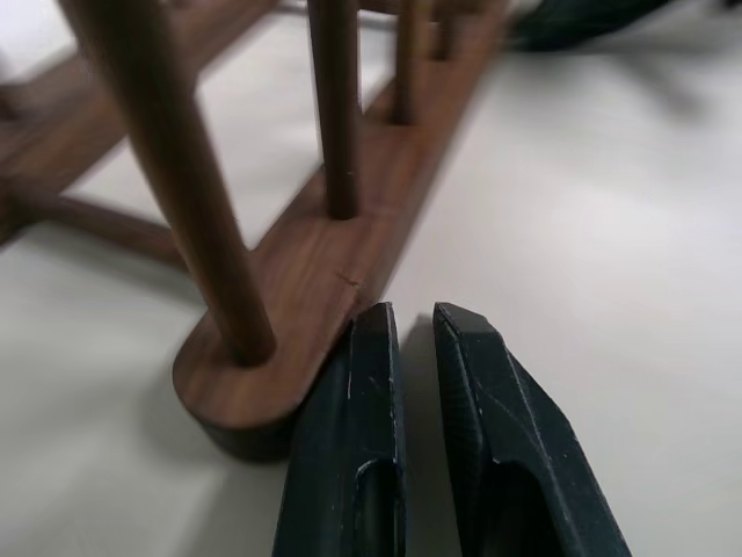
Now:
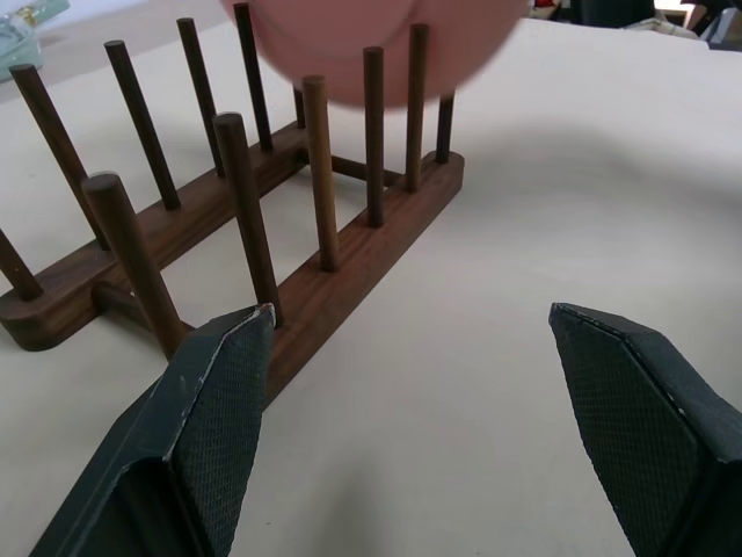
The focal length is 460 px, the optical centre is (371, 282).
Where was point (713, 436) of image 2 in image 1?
on the gripper
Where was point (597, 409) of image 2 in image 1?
on the gripper
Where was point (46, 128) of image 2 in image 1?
out of view
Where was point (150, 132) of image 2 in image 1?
out of view
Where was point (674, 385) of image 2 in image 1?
on the gripper
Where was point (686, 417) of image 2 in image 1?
on the gripper
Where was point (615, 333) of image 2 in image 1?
on the gripper
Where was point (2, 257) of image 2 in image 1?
out of view
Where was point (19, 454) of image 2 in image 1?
out of view
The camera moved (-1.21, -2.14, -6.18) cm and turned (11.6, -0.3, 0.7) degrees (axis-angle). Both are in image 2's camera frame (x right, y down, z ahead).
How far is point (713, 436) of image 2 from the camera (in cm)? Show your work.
Match in image 1: it moves with the camera, so can't triangulate
Depth ~ 5.8 cm
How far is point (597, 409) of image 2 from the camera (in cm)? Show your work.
Match in image 1: it moves with the camera, so can't triangulate
Depth ~ 8.4 cm
